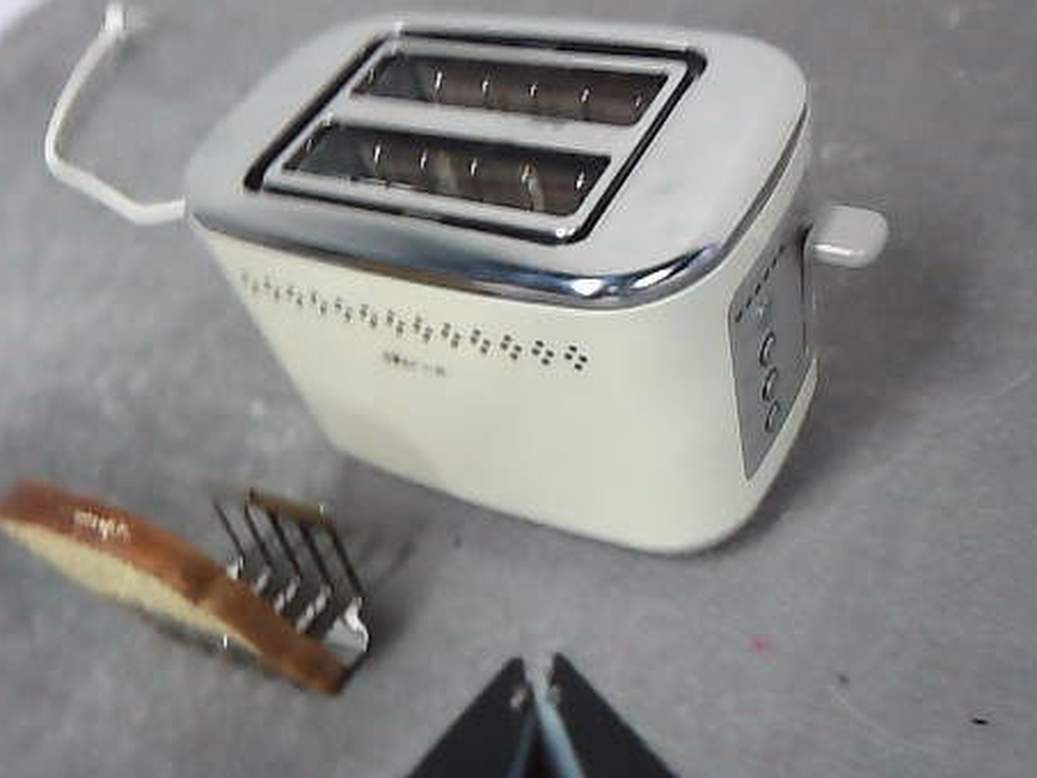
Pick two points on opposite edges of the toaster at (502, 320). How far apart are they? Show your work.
Actual size ≈ 21.8 cm
Edges: (453, 496), (586, 24)
Size in the image = √((586 - 453)² + (496 - 24)²) = 490 px
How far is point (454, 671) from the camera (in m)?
0.471
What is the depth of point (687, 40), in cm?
40.9
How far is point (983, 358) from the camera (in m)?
0.514
